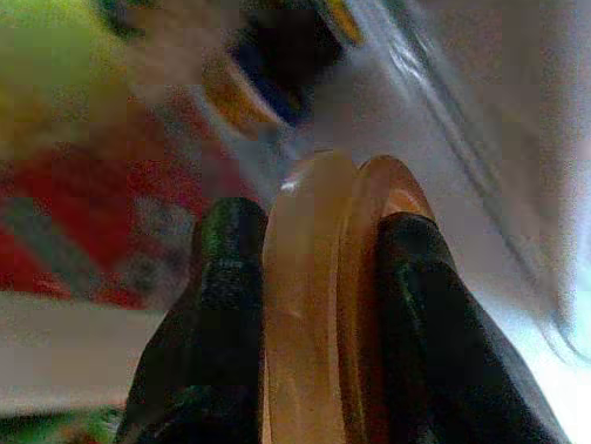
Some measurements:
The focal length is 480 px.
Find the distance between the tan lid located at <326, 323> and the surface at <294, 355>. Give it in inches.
0.3 inches
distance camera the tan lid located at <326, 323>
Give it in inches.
2.8 inches
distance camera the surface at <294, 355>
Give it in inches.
2.8 inches
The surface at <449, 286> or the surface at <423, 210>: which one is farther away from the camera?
the surface at <423, 210>
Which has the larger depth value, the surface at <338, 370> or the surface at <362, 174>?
the surface at <362, 174>
